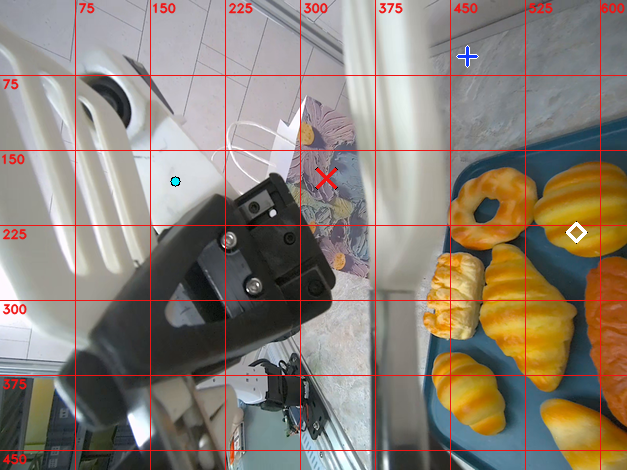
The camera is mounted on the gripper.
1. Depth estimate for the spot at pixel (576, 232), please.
294 mm
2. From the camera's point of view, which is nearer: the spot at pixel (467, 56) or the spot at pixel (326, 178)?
The spot at pixel (326, 178)
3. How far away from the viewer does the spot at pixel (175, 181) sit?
133 mm
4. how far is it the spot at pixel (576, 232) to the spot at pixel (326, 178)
269 mm
